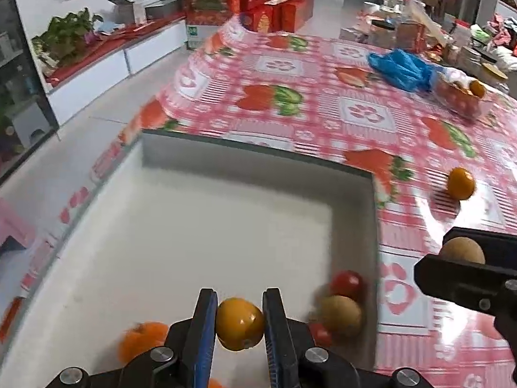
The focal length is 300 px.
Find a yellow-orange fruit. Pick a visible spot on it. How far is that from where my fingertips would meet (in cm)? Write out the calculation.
Where the fingertips would meet: at (239, 298), depth: about 13.1 cm
Yellow-orange fruit: at (240, 323), depth: about 10.5 cm
Forward = object depth - fingertip depth = 10.5 - 13.1 = -2.6 cm
Right of the fingertips: about 0.0 cm
Down from the fingertips: about 0.3 cm
Total distance = sqrt(forward^2 + right^2 + down^2) = sqrt((-2.6)^2 + 0.0^2 + 0.3^2) = 2.6 cm
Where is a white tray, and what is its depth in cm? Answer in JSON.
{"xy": [237, 152], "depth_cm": 24.8}
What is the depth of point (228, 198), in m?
0.250
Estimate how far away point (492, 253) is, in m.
0.103
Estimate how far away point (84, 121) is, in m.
1.336
